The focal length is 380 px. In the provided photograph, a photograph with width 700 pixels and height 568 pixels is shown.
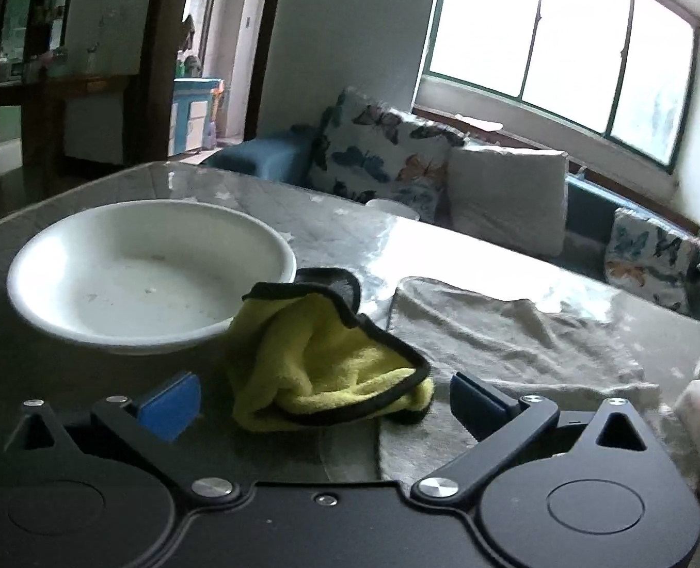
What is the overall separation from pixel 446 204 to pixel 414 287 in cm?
143.8

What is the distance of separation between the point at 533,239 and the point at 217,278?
1.615 metres

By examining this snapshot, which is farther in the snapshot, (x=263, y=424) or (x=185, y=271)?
(x=185, y=271)

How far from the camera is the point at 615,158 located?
214.2 centimetres

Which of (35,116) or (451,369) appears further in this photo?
(35,116)

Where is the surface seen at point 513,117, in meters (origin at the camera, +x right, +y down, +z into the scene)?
(1.084, -1.076, 2.199)

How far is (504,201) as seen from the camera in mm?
1603

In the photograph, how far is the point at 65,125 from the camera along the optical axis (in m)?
2.062

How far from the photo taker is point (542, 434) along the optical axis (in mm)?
75

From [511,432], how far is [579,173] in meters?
2.169

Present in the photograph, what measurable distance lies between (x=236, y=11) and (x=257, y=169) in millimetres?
3388

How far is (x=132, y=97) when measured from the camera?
193.0cm

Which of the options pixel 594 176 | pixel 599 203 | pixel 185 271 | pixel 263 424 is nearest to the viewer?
pixel 263 424

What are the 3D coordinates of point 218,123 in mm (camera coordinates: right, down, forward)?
(-1364, -1696, 3654)

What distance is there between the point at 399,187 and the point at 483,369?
1.456 m

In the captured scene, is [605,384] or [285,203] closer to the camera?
[605,384]

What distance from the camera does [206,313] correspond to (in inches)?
11.10

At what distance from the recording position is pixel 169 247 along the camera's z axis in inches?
13.22

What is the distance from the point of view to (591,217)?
164.0 centimetres

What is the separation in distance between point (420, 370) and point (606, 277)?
5.734 feet

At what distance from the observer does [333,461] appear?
201 mm

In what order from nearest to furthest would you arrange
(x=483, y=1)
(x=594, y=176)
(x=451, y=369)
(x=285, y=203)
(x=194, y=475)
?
1. (x=194, y=475)
2. (x=451, y=369)
3. (x=285, y=203)
4. (x=594, y=176)
5. (x=483, y=1)

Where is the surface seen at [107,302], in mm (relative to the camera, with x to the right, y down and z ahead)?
(-192, 15, 263)
